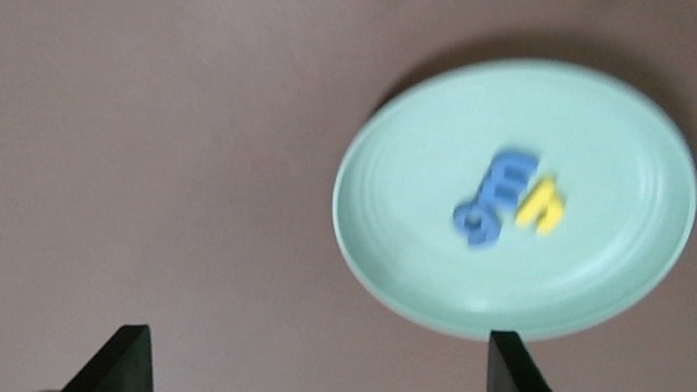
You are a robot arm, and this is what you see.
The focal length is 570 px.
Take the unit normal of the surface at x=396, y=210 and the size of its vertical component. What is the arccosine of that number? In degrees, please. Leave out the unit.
9
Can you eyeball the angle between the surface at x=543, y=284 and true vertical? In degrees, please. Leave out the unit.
74
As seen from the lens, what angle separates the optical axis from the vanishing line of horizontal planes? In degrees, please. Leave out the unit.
51
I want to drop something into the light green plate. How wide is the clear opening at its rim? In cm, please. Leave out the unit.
19
